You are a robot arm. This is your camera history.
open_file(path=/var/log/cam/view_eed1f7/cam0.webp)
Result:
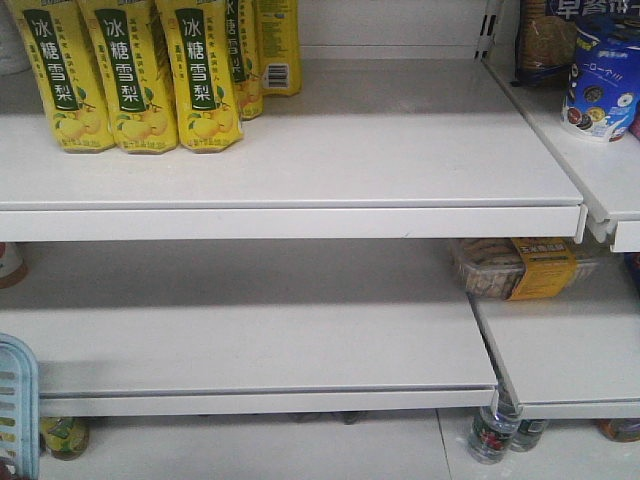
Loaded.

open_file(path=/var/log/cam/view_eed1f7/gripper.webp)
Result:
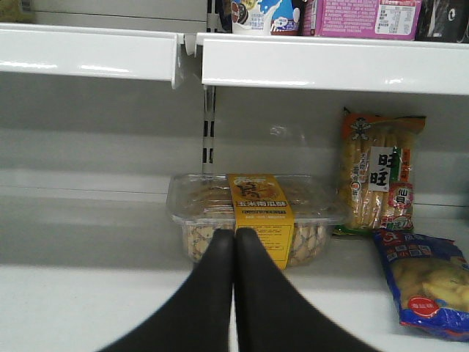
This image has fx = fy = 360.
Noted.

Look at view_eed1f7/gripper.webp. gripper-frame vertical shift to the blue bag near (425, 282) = Down: 217 millimeters.
